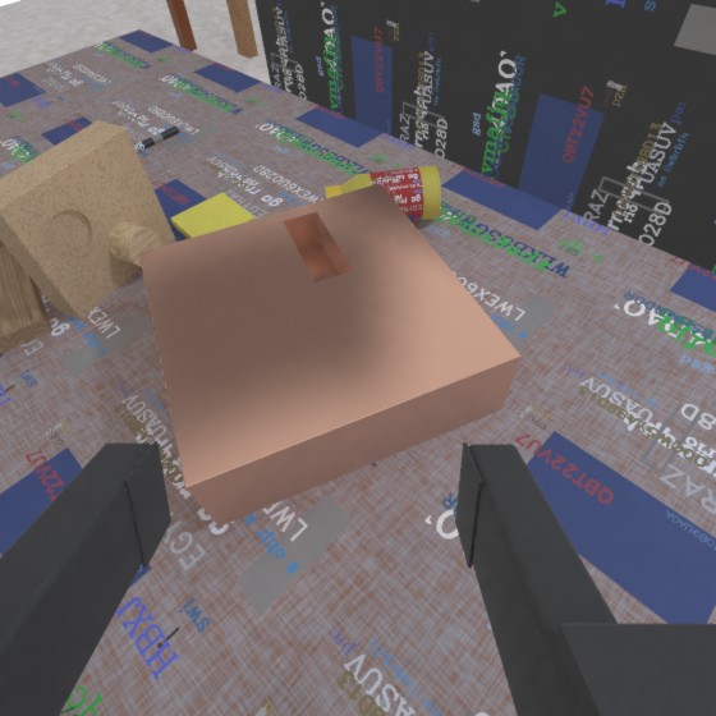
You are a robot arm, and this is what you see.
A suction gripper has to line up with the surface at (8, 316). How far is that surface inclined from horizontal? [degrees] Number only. 0
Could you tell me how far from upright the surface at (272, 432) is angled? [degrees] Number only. 90
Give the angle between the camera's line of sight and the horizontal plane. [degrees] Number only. 52
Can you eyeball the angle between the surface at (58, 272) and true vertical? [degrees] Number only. 0
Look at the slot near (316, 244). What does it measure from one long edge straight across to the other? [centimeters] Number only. 2.6
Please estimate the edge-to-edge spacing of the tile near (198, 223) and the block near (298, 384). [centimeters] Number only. 5.6
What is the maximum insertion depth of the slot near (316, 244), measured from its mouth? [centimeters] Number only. 2.9
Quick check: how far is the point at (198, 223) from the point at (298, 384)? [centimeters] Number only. 25.1
